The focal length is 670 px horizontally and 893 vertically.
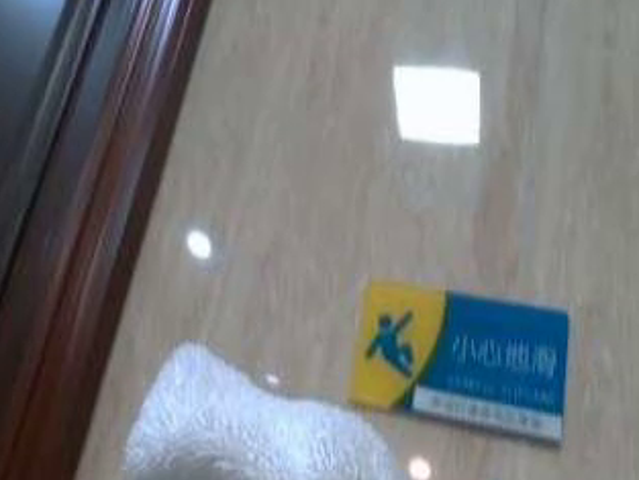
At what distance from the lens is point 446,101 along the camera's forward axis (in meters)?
0.441

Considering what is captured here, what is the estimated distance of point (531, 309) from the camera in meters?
0.378

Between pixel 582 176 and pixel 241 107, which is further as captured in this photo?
pixel 241 107

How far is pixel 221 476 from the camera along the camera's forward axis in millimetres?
175

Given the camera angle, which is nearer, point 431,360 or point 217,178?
point 431,360

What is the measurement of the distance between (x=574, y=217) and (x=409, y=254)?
9.9cm

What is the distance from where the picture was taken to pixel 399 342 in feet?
1.257

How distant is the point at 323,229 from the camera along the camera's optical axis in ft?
1.391

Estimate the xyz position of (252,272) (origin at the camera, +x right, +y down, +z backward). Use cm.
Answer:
(-4.4, 1.6, -42.0)

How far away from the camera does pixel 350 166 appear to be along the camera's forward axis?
0.437 metres

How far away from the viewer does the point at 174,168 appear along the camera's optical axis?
0.455m

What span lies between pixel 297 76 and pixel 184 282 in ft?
0.442

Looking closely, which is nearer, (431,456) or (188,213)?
(431,456)

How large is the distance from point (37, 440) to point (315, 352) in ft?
0.555

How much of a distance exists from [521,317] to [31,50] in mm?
525

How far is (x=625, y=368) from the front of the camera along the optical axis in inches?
14.19

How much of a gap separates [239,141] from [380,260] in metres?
0.120

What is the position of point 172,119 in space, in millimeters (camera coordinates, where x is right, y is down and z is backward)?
(-103, -62, -465)

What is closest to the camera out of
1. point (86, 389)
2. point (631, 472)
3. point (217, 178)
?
point (631, 472)

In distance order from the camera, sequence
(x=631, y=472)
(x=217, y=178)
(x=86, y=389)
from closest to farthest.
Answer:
1. (x=631, y=472)
2. (x=86, y=389)
3. (x=217, y=178)

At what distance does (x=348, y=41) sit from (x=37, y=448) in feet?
0.932

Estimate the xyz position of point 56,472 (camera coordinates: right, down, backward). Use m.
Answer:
(-0.152, 0.101, -0.371)

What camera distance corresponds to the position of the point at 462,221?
409 millimetres
